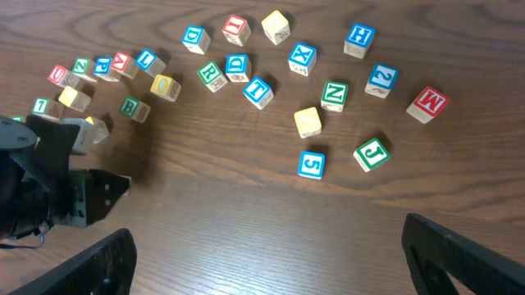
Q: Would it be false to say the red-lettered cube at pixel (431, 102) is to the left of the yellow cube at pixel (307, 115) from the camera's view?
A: yes
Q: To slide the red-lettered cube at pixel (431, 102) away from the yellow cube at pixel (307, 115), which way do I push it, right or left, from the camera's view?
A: right
